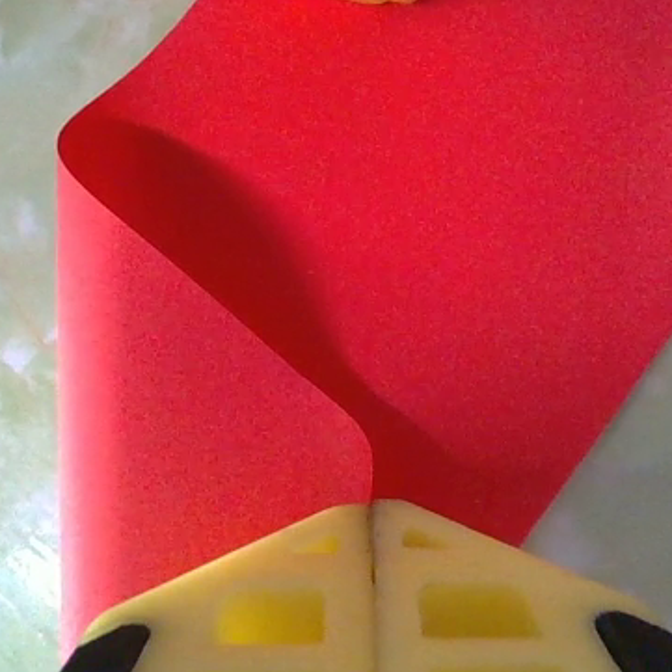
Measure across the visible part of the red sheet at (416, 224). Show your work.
Physical size ≈ 9.7 cm
Edges: (164, 43), (634, 381)
Apparent size = √((634 - 164)² + (381 - 43)²) = 579 px
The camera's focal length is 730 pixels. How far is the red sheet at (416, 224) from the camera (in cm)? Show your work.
Distance from the camera = focal length · physical size / apparent size = 730 · 9.7 / 579 = 12.2 cm
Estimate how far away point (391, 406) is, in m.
0.11
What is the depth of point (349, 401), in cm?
10.9
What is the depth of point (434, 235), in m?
0.11
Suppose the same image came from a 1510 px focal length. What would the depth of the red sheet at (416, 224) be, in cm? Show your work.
Distance from the camera = focal length · physical size / apparent size = 1510 · 9.7 / 579 = 25.3 cm
